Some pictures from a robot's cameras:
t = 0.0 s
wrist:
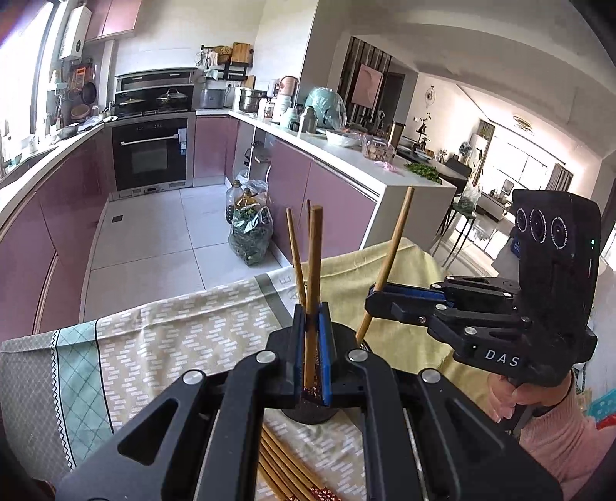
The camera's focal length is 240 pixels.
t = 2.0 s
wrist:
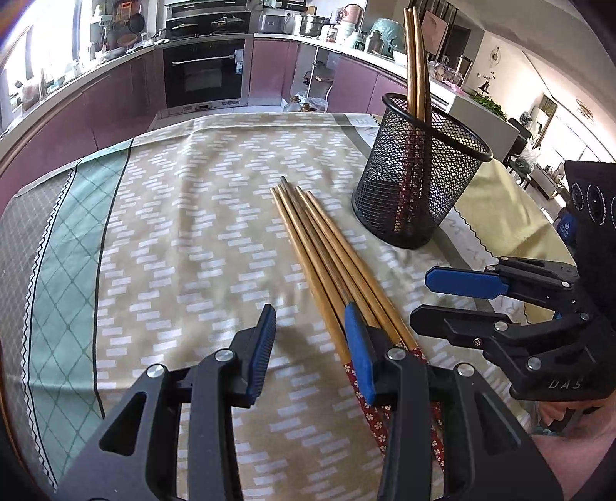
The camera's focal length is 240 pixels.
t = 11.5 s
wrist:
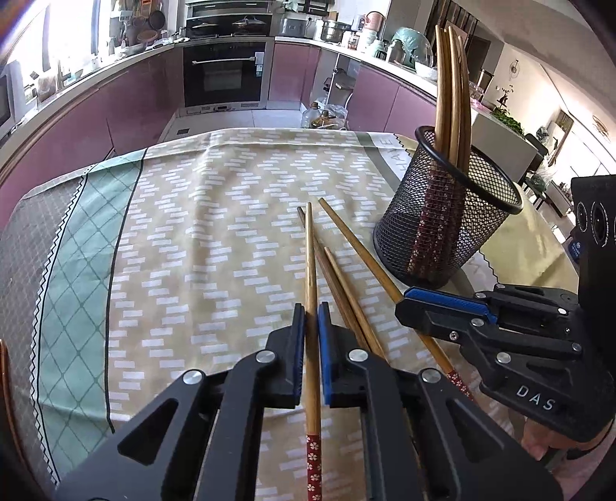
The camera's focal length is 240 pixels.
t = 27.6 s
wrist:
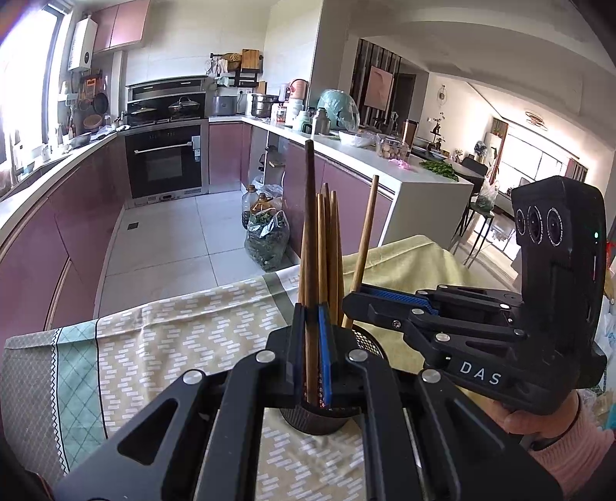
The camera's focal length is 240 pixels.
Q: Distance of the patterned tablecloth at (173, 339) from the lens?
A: 25 centimetres
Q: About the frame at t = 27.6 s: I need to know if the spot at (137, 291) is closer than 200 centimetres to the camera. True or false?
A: True
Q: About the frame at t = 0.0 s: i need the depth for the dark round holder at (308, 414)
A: 20 centimetres
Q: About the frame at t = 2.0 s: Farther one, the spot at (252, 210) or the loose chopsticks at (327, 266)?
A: The spot at (252, 210)
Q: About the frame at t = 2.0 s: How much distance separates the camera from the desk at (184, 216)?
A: 16 centimetres
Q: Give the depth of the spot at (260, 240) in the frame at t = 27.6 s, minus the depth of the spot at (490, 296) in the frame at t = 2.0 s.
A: 123 centimetres
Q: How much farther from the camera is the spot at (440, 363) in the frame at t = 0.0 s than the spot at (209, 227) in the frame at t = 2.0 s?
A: 14 centimetres
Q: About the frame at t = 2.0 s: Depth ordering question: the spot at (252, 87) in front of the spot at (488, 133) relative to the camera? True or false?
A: False
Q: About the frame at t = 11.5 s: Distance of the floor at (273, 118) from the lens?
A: 192 centimetres
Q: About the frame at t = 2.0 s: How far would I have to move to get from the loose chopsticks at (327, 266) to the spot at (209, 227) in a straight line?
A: 9 centimetres
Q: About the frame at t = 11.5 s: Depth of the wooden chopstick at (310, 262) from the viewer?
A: 15 centimetres
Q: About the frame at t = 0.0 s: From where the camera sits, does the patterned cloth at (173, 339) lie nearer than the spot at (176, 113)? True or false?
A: True
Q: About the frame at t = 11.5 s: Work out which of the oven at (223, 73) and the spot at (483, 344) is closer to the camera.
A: The spot at (483, 344)
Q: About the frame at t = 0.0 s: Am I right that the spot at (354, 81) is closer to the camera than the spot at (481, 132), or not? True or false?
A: True
